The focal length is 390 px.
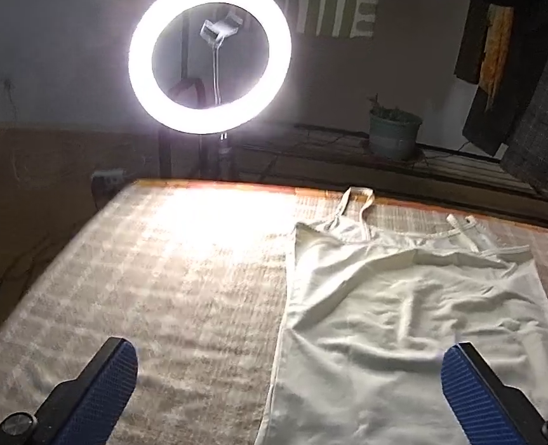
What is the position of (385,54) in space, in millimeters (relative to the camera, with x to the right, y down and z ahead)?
(427, -656, 1382)

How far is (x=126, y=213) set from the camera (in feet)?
1.976

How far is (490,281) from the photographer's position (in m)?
0.466

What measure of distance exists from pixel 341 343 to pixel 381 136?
2.436 ft

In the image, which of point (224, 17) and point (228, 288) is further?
point (224, 17)

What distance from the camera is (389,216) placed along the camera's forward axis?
0.606 metres

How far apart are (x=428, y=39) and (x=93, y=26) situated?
1462 millimetres

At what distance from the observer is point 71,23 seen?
1.521 meters

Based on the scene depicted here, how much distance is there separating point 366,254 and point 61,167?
1.412 meters

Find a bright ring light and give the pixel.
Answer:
(209,55)

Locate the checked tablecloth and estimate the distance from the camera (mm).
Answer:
(157, 330), 397 mm

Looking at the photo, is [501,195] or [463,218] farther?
[501,195]

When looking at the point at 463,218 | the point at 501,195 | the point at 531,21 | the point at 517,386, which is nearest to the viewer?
the point at 517,386

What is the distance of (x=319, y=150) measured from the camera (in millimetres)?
1049

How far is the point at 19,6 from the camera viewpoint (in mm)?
1498

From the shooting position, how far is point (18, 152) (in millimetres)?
1597

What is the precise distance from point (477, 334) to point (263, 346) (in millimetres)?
241

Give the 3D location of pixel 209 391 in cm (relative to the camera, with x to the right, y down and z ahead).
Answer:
(-6.1, 15.6, 33.4)

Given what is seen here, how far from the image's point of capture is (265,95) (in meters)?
0.618
